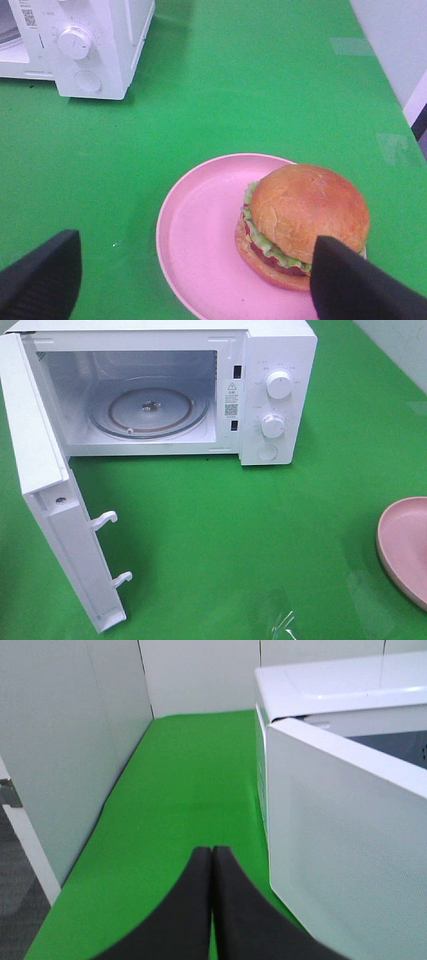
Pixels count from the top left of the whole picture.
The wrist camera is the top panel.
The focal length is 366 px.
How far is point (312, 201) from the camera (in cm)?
32.0
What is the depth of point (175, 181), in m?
0.450
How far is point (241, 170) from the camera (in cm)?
45.7
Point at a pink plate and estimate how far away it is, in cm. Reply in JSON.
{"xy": [197, 253], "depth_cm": 38.6}
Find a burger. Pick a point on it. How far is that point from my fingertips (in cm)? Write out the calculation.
Where the fingertips would meet: pixel (201, 258), depth ≈ 12.0 cm
Burger: pixel (304, 213), depth ≈ 31.7 cm
Forward = object depth − fingertip depth = 31.7 − 12.0 = 19.7 cm
Right of the fingertips ≈ 8.9 cm
Down from the fingertips ≈ 1.2 cm
Straight-line distance = √(forward² + right² + down²) = √(19.7² + 8.9² + 1.2²) = 21.7 cm
